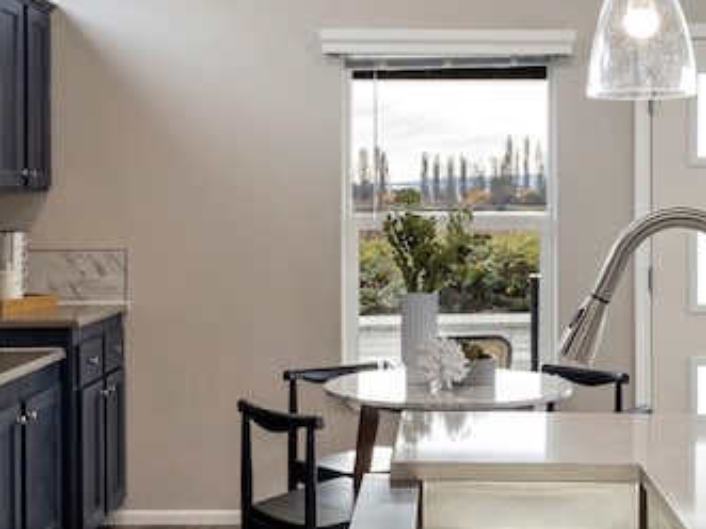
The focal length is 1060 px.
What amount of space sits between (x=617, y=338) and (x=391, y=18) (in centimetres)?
169

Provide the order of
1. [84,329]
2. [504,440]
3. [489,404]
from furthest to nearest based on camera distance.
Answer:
1. [84,329]
2. [489,404]
3. [504,440]

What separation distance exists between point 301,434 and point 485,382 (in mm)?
1515

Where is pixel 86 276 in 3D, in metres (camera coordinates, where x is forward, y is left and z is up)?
(4.66, 1.14, -0.05)

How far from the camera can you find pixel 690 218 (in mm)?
1358

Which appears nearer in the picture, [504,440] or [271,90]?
[504,440]

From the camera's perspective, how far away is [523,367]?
4.66 metres

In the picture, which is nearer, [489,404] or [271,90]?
[489,404]

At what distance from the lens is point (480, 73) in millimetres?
4523

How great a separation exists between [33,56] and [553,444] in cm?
325

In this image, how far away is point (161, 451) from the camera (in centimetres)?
467

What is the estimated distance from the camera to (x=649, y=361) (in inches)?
176

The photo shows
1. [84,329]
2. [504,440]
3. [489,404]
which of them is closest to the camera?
[504,440]

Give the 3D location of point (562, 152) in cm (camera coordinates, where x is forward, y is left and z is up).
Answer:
(446, -90, 48)

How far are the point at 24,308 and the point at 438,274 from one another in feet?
5.81

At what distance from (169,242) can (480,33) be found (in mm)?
1609

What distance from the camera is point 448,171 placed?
4.60 meters

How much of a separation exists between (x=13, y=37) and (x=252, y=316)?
1.49 metres

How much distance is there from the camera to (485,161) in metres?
4.58

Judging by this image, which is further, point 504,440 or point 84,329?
point 84,329

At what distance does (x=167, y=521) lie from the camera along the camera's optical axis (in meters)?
4.67

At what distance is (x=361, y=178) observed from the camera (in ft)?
15.1

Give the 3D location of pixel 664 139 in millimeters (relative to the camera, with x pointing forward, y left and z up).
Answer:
(4399, -1330, 531)
